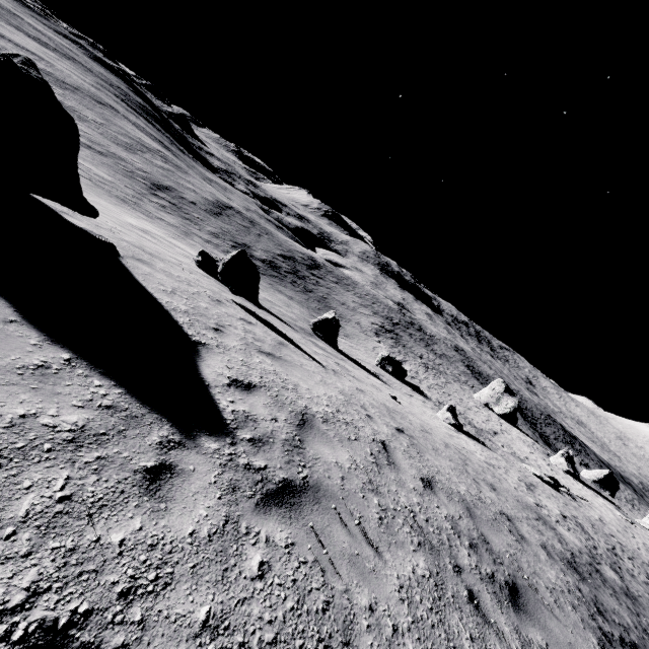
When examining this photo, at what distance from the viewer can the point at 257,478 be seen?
11.2 ft

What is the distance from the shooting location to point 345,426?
6.11 meters

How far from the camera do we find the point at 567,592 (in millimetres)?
6285

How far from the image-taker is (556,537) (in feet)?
31.0

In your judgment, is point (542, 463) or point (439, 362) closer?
point (542, 463)

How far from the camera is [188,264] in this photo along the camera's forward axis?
15.4m

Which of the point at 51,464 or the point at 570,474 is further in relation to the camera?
the point at 570,474

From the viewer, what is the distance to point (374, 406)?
9508mm

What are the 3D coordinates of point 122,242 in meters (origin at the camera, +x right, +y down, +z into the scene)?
(-5.53, -2.23, 8.88)

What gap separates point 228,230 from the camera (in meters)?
43.4

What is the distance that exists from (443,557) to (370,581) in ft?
6.05

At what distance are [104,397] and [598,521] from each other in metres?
26.4

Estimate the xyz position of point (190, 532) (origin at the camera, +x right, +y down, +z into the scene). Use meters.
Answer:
(-1.01, 1.57, 2.44)

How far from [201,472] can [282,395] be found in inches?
102

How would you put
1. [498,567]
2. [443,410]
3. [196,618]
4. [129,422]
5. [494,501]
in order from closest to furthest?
[196,618] < [129,422] < [498,567] < [494,501] < [443,410]

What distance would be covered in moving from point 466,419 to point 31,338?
3156 cm

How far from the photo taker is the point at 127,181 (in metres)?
32.2

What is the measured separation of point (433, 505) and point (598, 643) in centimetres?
336

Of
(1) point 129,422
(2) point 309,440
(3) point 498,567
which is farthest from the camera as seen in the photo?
(3) point 498,567

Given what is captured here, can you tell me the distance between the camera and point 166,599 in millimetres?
1979

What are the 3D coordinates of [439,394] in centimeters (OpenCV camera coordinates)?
(1286, 787, 3625)

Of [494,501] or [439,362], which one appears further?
[439,362]

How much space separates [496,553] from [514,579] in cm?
44
